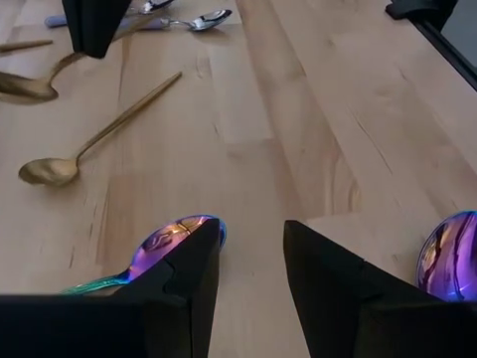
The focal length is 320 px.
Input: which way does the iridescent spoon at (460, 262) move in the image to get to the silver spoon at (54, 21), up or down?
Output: Up.
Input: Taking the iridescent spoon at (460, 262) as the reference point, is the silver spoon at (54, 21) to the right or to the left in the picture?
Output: Left.
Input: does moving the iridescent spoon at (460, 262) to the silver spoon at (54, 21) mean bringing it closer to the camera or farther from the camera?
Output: Farther.
